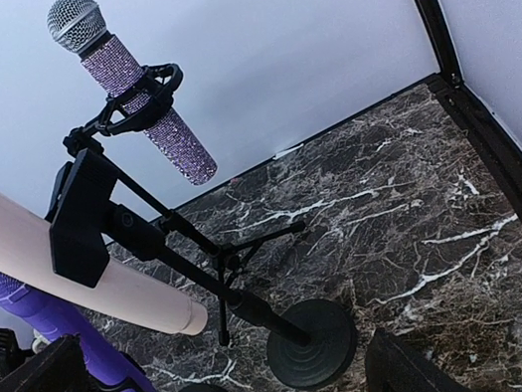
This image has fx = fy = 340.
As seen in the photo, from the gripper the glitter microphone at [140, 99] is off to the left.
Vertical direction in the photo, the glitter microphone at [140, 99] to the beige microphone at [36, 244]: down.
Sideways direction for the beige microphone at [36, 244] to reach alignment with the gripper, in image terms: right.
